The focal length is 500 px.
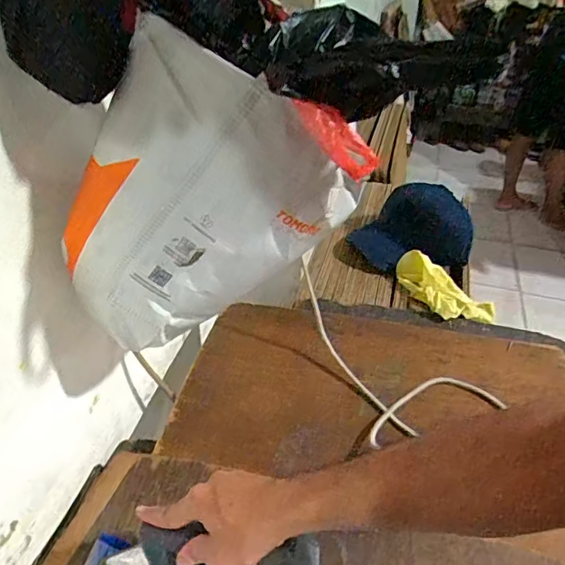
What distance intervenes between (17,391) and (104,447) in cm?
21.3

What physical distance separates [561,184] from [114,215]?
2.677m

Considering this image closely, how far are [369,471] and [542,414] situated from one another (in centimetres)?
13.2

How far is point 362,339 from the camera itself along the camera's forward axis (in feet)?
2.658

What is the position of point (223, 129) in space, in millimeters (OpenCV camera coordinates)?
(-47, -122, 399)

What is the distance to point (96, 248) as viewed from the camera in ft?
1.526

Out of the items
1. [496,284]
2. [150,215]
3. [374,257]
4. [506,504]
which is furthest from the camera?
[496,284]

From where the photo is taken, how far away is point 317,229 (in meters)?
0.465

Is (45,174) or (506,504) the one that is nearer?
(506,504)

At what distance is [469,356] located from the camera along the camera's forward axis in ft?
2.586

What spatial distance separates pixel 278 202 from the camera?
433 mm

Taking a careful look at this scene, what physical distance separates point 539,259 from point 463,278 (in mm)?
1649

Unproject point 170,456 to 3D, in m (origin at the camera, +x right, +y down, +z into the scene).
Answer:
(-0.147, 0.228, 0.657)

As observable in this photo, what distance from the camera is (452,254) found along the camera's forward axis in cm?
101.0

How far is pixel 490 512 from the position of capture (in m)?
0.359

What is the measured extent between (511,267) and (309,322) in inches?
74.50

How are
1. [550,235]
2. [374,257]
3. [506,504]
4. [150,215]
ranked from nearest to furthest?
1. [506,504]
2. [150,215]
3. [374,257]
4. [550,235]

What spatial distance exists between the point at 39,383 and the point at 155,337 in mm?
140

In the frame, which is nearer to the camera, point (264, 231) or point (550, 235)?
point (264, 231)

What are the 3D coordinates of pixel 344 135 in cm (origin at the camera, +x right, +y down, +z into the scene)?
(4.4, -10.4, 35.6)

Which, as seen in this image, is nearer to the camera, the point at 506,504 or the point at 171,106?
the point at 506,504

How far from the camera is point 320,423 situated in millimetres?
699

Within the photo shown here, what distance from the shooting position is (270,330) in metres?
0.834
